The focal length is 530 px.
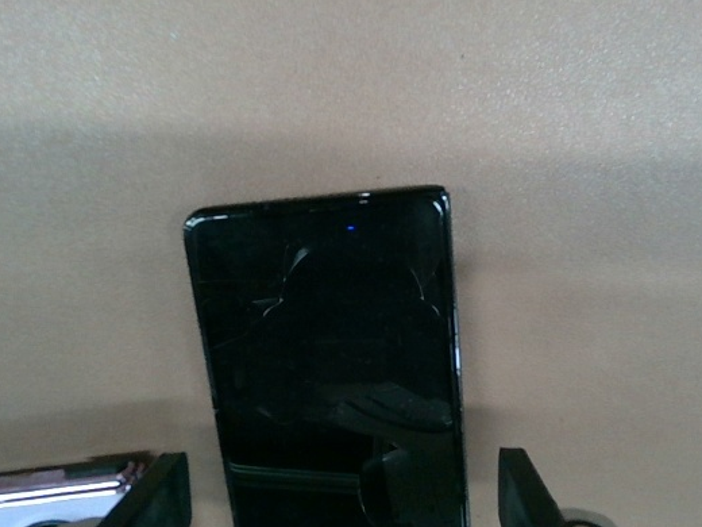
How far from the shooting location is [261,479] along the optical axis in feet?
0.517

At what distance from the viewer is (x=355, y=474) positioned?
0.156 m

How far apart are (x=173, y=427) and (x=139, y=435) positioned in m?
0.011

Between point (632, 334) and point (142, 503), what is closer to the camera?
point (142, 503)

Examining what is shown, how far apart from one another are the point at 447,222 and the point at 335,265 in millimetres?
32

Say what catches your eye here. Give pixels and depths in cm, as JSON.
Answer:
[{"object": "cracked screen", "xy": [328, 339], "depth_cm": 14.7}, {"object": "slab phone", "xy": [339, 520], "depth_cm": 15.9}]

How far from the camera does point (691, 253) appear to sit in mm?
146

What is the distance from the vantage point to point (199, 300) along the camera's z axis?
0.147m

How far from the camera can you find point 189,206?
0.145 metres

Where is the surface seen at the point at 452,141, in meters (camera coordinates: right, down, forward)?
(0.028, -0.033, 0.140)

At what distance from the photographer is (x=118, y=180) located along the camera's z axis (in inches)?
5.67

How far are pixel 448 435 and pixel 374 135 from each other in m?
0.088

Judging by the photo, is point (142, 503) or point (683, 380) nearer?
point (142, 503)

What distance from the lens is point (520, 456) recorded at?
0.456ft

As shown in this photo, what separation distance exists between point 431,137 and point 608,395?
9.6 cm

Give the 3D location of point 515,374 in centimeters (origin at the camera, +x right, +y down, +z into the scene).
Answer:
(5.0, 3.4, 15.6)

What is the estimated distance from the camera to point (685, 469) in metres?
0.162
